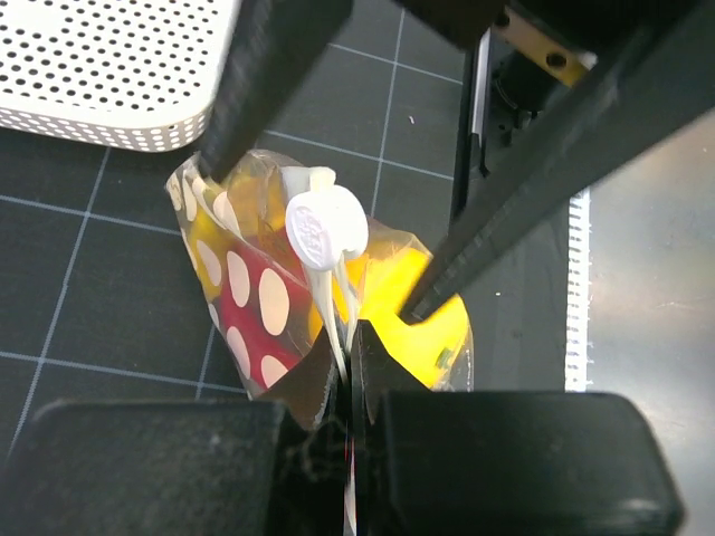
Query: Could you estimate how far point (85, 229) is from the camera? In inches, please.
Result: 12.7
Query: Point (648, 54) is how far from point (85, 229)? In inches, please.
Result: 14.0
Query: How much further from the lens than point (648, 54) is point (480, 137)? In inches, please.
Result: 13.5
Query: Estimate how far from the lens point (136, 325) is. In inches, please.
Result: 12.5
